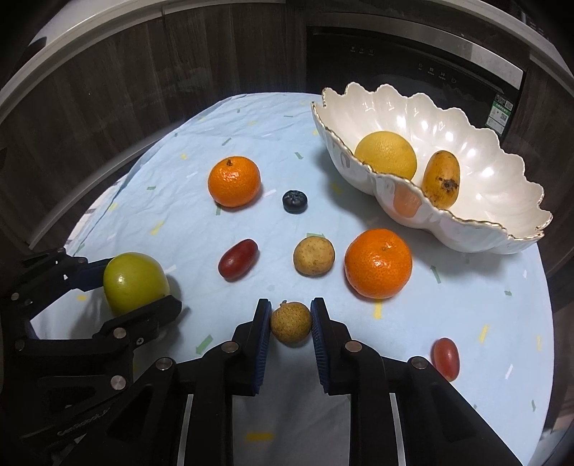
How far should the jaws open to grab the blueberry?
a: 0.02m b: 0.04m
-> a
